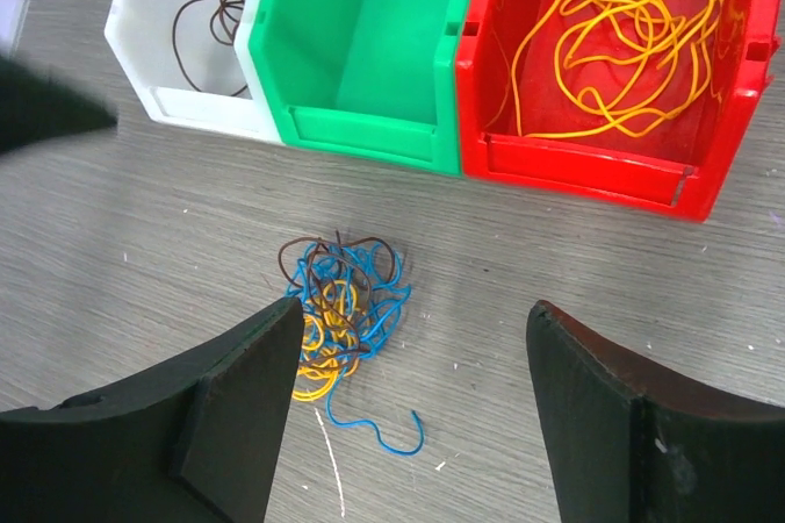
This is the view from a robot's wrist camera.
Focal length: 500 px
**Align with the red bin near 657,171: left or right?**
right

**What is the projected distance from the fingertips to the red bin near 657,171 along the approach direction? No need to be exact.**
0.09 m

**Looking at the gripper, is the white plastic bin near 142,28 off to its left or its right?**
left

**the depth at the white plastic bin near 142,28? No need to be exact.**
0.33 m

